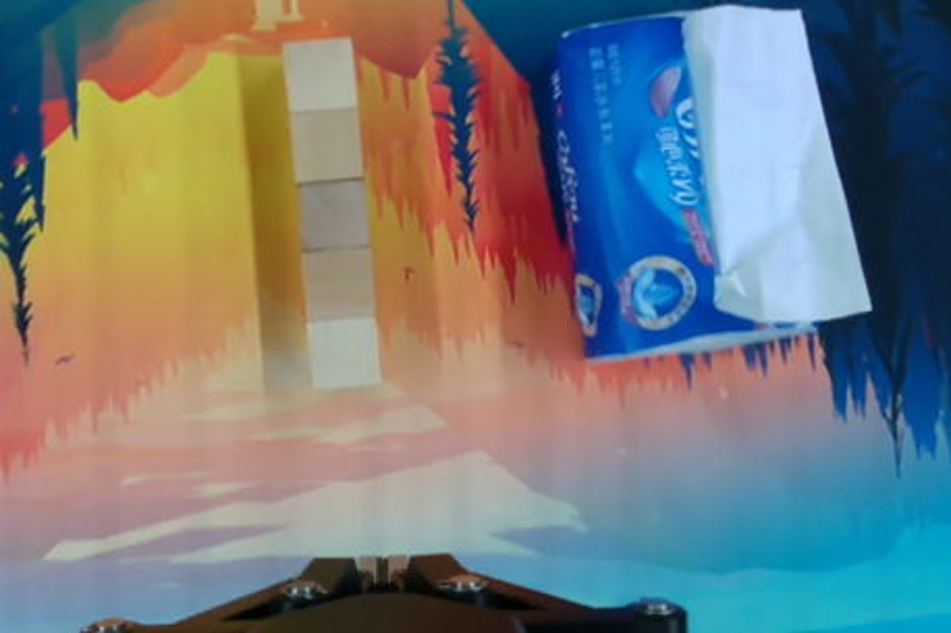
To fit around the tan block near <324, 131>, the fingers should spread 2.9 centimeters.
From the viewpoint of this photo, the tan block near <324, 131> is 39.8 centimeters away.
